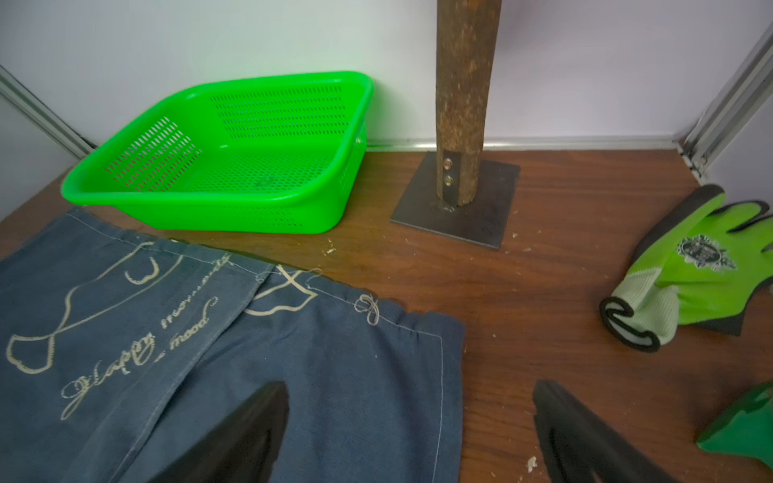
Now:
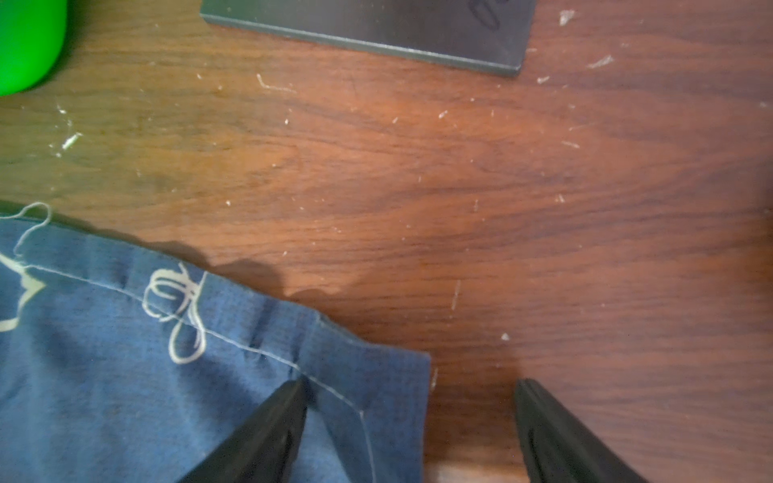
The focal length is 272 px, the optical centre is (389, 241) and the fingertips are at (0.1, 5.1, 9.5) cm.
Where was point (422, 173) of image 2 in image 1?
[463, 276]
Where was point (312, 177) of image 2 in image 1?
[421, 272]
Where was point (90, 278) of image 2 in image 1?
[334, 295]
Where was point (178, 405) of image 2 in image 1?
[367, 340]
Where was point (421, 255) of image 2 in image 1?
[462, 303]
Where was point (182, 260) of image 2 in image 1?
[373, 292]
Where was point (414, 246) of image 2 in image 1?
[459, 300]
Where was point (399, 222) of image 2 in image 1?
[454, 291]
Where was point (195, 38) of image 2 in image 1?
[384, 225]
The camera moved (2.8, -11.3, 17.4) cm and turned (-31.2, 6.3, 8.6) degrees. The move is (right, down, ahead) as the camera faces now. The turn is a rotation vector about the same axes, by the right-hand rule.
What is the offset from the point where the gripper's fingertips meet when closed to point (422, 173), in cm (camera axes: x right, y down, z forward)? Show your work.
Same point in image 1: (463, 276)
Lens distortion: small, but non-square pixels can throw off triangulation
Depth by eye ≈ 11.0 cm
Right of the camera ≈ 1.3 cm
Down from the camera ≈ -2.6 cm
Offset = (right, down, depth) - fingertips = (1.3, -2.6, 11.0) - (0.1, 5.1, 9.5) = (1.2, -7.7, 1.5) cm
Would the fingertips close on that exact spot? no
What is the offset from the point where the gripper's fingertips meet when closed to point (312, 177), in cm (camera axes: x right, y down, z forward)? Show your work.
Same point in image 1: (421, 272)
Lens distortion: small
Without the rotation = (421, 272) rotated by (31.2, -6.3, -8.6) degrees = (384, 113)
Disparity in x = 384 - 312 = 72 px
Pixels from centre = 384 - 389 = -5 px
Depth = (focal length · move right - pixels from centre · move ahead) / disparity = (272 · 2.8 - (-5) · 17.4) / 72 = (761.6 - (-87)) / 72 = 848.6 / 72 = 11.8 cm
Right of the camera ≈ -3.4 cm
Down from the camera ≈ -2.6 cm
Offset = (right, down, depth) - fingertips = (-3.4, -2.6, 11.8) - (0.1, 5.1, 9.5) = (-3.5, -7.7, 2.3) cm
Would the fingertips close on that exact spot? no
